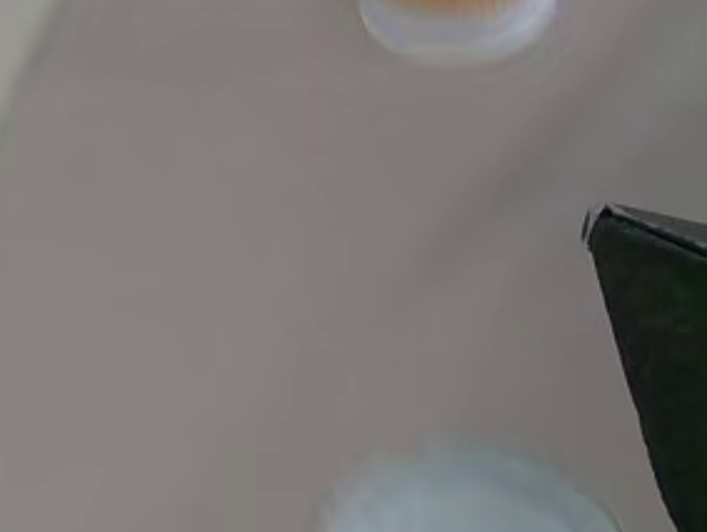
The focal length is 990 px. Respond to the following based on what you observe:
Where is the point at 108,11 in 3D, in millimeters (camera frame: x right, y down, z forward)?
(-103, -108, 402)

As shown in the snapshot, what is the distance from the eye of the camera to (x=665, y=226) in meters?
0.101

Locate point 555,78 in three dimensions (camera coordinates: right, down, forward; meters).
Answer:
(0.068, -0.065, 0.350)

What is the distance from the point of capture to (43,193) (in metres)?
0.338

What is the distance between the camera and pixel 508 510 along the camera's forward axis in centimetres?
16.8

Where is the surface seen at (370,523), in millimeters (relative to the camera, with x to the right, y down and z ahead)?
(2, 41, 165)

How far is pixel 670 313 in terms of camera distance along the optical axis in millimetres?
97

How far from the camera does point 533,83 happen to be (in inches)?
13.77

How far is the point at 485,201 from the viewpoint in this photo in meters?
0.318

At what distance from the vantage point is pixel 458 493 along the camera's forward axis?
0.560ft

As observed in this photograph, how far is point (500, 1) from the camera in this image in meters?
0.346

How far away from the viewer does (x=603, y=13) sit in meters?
0.368
